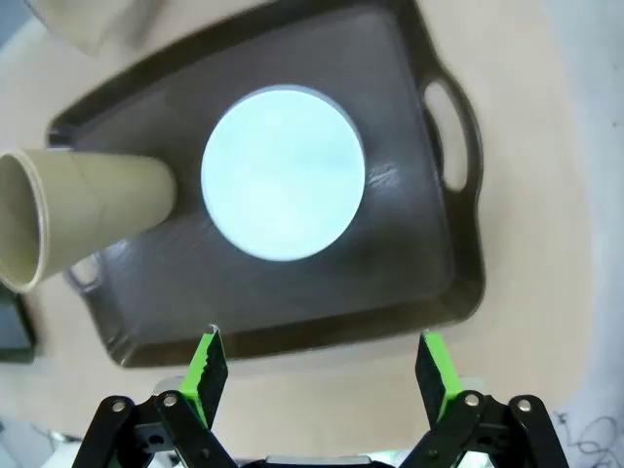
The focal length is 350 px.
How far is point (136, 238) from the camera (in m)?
0.325
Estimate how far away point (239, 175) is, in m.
0.239
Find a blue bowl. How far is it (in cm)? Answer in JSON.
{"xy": [283, 175], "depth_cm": 23.3}
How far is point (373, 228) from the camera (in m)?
0.284
